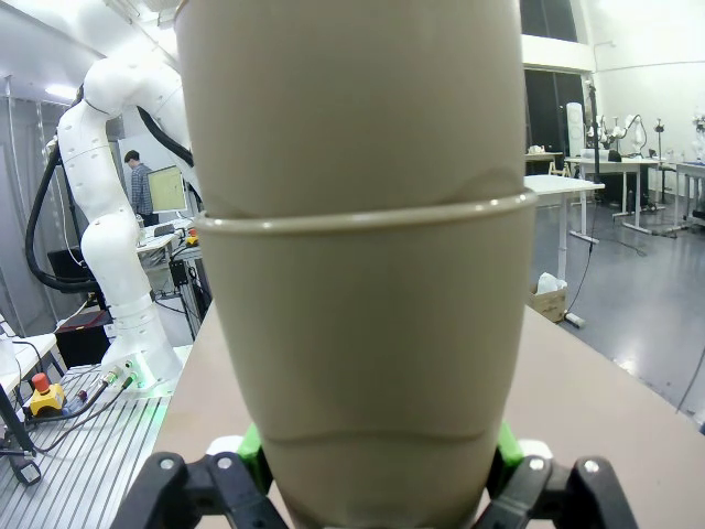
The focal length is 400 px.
* **camera-to-spot at (32, 176) distance:** 3.42 metres
* **the spot at (520, 354) to the spot at (32, 176) dist:** 4.91 metres
* **shallower of the spot at (427, 273) and the spot at (520, 354):** the spot at (427, 273)
* **sensor-to-spot at (679, 150) distance:** 3.35 metres
